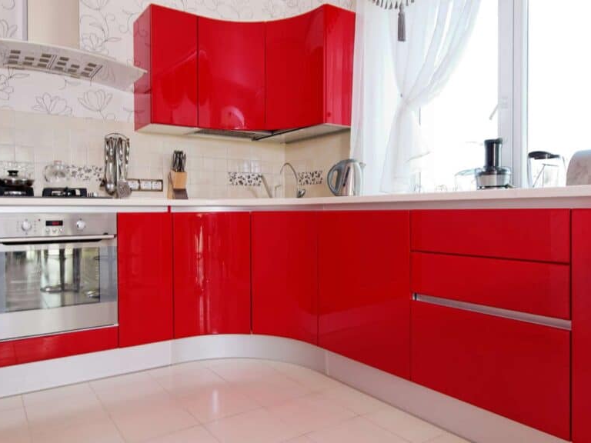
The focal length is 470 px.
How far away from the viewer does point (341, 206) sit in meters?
2.17

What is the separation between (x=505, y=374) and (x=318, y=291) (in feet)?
3.22

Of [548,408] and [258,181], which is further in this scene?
[258,181]

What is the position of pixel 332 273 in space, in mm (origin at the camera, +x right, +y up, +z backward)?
(170, -244, -2227)

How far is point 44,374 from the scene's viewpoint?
2.07m

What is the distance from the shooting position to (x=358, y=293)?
6.78 ft

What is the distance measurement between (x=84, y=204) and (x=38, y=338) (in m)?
0.63

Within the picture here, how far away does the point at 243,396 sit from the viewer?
2017 mm

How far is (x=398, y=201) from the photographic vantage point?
1.84 meters

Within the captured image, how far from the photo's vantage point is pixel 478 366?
158cm

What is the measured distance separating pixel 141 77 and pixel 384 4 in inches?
56.3

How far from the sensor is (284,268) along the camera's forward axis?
2.46m

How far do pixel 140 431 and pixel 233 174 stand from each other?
190cm

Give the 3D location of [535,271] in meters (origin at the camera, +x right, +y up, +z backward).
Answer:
(0.70, -0.15, -1.42)

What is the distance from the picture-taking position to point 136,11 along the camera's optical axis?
2.83 m

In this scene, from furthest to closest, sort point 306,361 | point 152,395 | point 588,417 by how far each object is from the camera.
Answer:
1. point 306,361
2. point 152,395
3. point 588,417

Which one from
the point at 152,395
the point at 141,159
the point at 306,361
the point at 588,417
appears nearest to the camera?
the point at 588,417

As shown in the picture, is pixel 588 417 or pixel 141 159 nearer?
pixel 588 417

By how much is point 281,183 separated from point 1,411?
2188 mm

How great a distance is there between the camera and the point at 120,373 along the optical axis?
2.25 meters

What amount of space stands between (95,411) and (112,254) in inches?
28.0

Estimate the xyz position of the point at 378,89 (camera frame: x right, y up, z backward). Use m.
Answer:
(0.46, 0.73, -2.64)

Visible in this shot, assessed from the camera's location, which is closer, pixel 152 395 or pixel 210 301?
pixel 152 395
